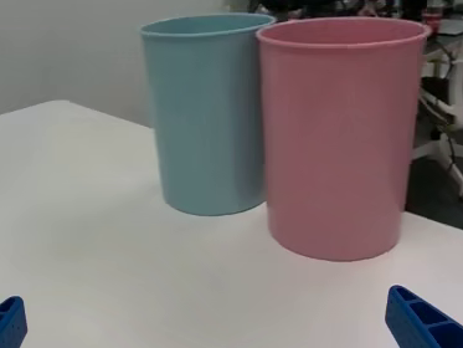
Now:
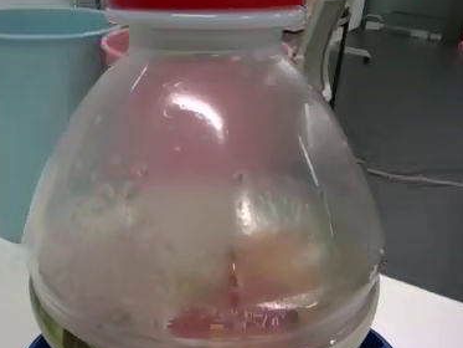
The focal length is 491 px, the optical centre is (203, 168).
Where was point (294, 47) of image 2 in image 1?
[455, 51]
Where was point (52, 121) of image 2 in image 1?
[217, 105]
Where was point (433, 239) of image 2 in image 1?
out of view
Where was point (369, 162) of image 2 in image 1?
out of view
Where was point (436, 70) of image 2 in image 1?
out of view
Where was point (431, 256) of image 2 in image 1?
out of view
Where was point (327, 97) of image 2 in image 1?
out of view
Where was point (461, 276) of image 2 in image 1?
out of view
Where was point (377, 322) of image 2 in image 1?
out of view
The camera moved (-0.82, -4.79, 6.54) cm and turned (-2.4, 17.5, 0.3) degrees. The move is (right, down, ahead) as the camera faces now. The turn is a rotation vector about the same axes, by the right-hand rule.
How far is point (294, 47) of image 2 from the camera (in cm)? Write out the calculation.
In image 1: (455, 51)
Lens distortion: small
With the camera's turn undone = (455, 51) rotated by (2.4, -17.5, -0.3) degrees = (288, 41)
Disparity in x = 288 - 294 = -6 px, too small to triangulate
Depth by eye ≈ 218.9 cm
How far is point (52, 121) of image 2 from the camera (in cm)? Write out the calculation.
In image 1: (217, 105)
Lens distortion: small
With the camera's turn undone = (217, 105) rotated by (2.4, -17.5, -0.3) degrees = (63, 81)
Disparity in y = 81 - 121 = -40 px
Pixels from centre = 81 - 168 = -87 px
Depth = (focal length * move down - pixels from centre * move ahead) / disparity = (491 * (-4.79) - (-87) * 6.54) / (-40) = (-2351.89 - (-568.98)) / (-40) = -1782.91 / (-40) = 44.6 cm
